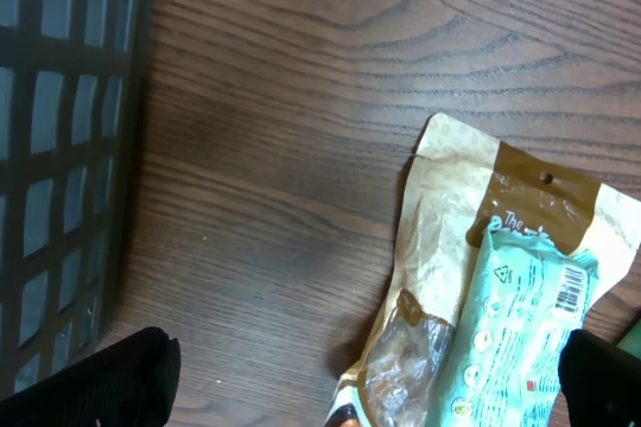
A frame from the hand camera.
Should a rope on the teal tissue packet seen at (533,286) be pulled leftwards to centre it in the frame?
yes
Would the left arm have the shorter reach to the brown snack bag seen at (480,184), if arms stood at the photo's left and right edges?
no
